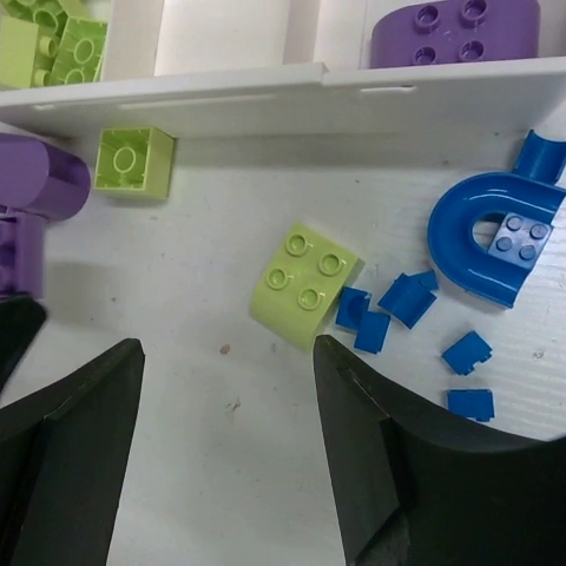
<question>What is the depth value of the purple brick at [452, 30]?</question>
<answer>17.1 centimeters.</answer>
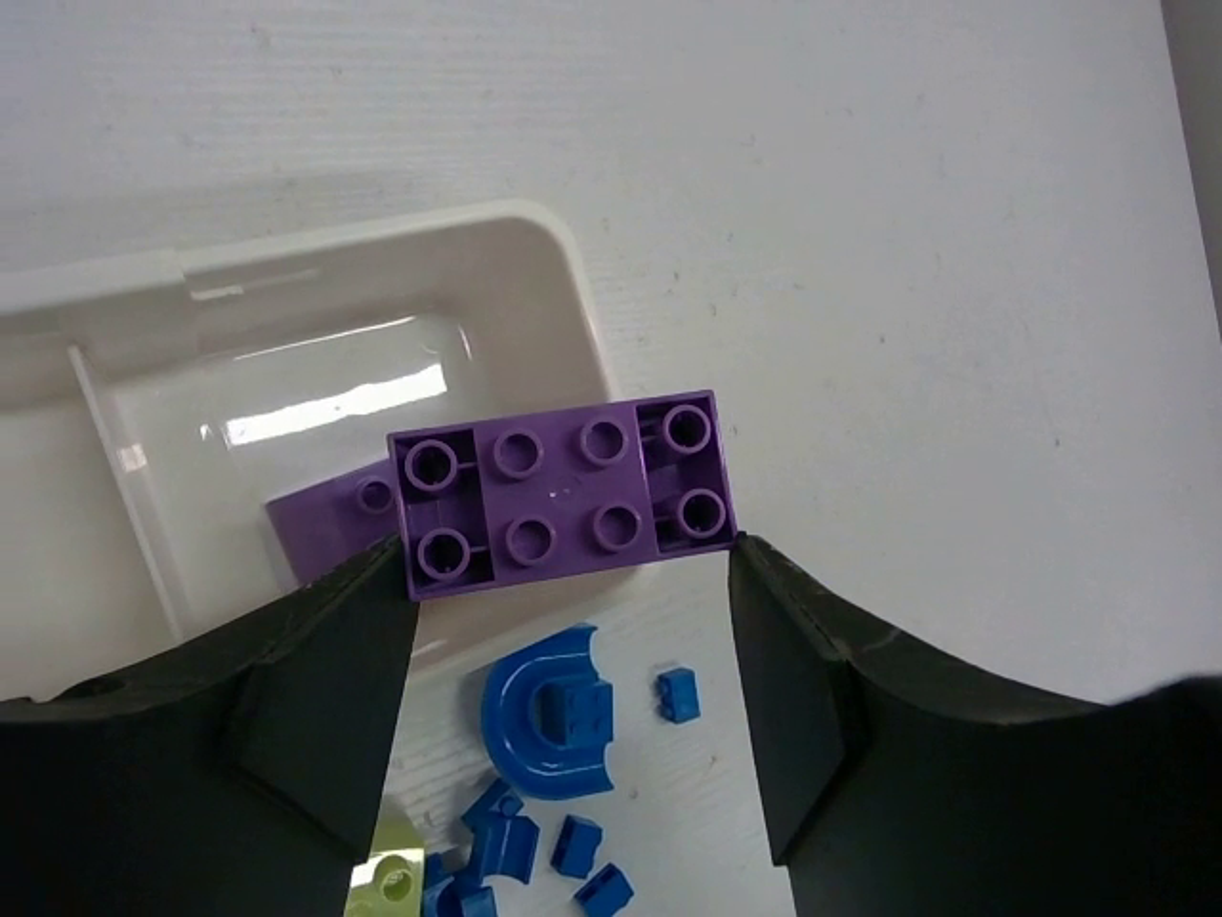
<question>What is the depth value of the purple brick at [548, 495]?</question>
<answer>14.1 centimeters.</answer>
